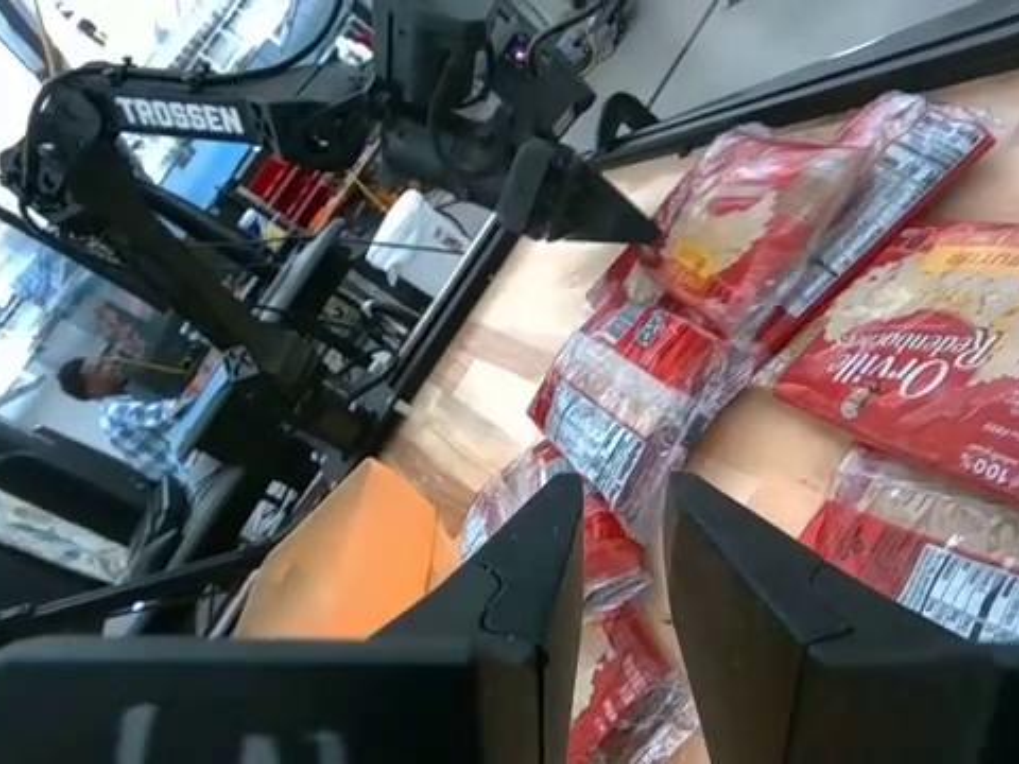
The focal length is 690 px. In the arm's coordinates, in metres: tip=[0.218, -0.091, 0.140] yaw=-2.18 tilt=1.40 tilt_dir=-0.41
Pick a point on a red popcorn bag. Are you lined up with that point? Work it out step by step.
Red popcorn bag: pixel (1011, 357)
Where the gripper would land, going straight down: (978, 738)
Gap right in the image ≈ 0.057 m
Gap up in the image ≈ 0.096 m
Image right, in the arm's axes = (cos(yaw), sin(yaw)) = (cos(-2.18), sin(-2.18)) = (-0.572, -0.820)
Image up, in the arm's axes = (-sin(yaw), cos(yaw)) = (0.820, -0.572)
Move = gap right × image right + gap up × image up = 0.057 × (-0.572, -0.820) + 0.096 × (0.820, -0.572) = (0.046, -0.102) m
Target = tip + move = (0.218, -0.091) + (0.046, -0.102) = (0.264, -0.193) m
Length of the move = √(0.046² + (-0.102)²) = 0.112 m
Lined up (within 0.02 m)? 0.112 ≥ 0.02, so no
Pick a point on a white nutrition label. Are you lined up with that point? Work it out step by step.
White nutrition label: pixel (992, 605)
Where the gripper would land, going straight down: (978, 738)
Gap right in the image ≈ 0.011 m
Gap up in the image ≈ 0.042 m
Image right, in the arm's axes = (cos(yaw), sin(yaw)) = (cos(-2.18), sin(-2.18)) = (-0.572, -0.820)
Image up, in the arm's axes = (-sin(yaw), cos(yaw)) = (0.820, -0.572)
Move = gap right × image right + gap up × image up = 0.011 × (-0.572, -0.820) + 0.042 × (0.820, -0.572) = (0.028, -0.033) m
Target = tip + move = (0.218, -0.091) + (0.028, -0.033) = (0.246, -0.124) m
Length of the move = √(0.028² + (-0.033)²) = 0.043 m
Lined up (within 0.02 m)? 0.043 ≥ 0.02, so no
